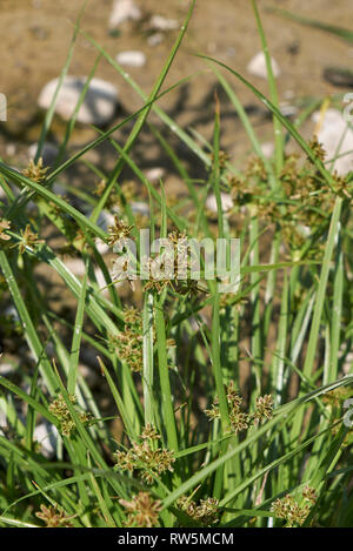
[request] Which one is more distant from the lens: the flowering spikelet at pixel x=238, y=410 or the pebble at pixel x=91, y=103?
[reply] The pebble.
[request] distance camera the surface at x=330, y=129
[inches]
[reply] 28.0 in.
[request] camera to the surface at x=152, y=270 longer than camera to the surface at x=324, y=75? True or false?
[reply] False.
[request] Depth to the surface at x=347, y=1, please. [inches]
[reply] 36.5 in.
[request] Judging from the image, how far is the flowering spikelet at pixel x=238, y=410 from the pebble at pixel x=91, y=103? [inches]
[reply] 16.9 in.
